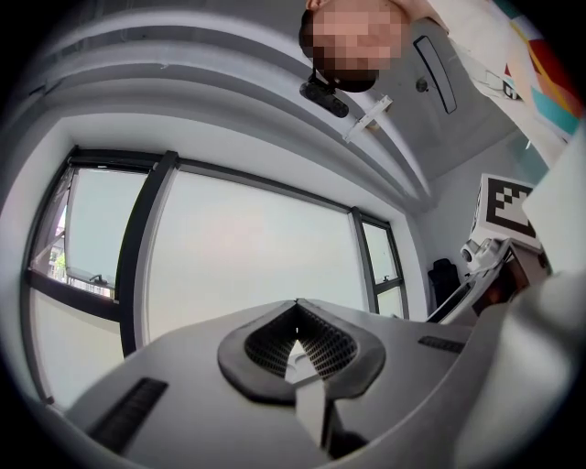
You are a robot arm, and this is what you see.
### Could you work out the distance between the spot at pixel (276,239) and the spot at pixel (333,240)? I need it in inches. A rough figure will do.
21 inches

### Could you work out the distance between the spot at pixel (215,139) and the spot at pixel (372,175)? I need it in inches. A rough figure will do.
55 inches

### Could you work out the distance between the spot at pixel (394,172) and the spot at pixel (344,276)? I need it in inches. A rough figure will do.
45 inches

